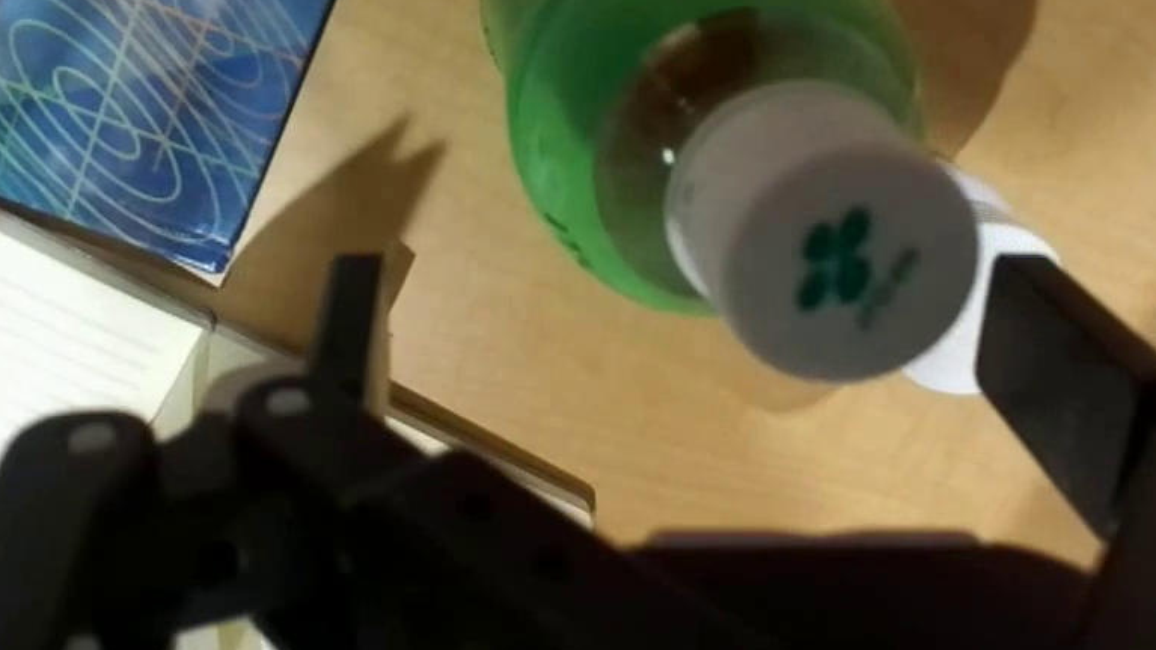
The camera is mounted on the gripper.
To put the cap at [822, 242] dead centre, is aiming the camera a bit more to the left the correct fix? no
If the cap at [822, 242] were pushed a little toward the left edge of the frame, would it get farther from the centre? no
